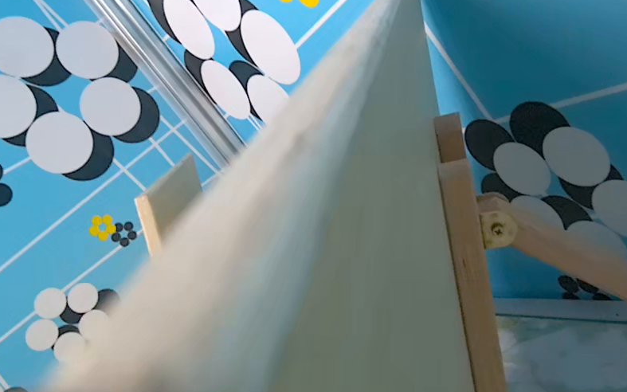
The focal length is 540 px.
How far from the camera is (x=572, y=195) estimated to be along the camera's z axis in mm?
430

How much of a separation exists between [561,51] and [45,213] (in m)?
0.62

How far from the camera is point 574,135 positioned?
397 millimetres

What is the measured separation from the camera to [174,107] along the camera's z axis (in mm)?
775

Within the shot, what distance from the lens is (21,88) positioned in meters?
0.70

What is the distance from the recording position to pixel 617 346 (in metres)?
0.42

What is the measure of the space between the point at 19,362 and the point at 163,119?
33.4 centimetres

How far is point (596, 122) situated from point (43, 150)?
63.9 cm

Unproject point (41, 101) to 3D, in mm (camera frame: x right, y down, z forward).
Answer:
(-348, -116, 706)

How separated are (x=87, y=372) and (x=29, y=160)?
0.73 m

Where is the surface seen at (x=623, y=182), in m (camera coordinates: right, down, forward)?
(0.235, -0.010, 0.390)

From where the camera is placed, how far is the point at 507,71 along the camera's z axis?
40.2cm

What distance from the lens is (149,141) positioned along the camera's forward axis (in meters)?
0.76

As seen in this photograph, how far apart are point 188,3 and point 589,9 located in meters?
0.47

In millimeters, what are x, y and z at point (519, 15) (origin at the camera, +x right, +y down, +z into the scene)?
(149, -121, 368)

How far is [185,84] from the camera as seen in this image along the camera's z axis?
2.490 ft

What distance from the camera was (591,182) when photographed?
410mm
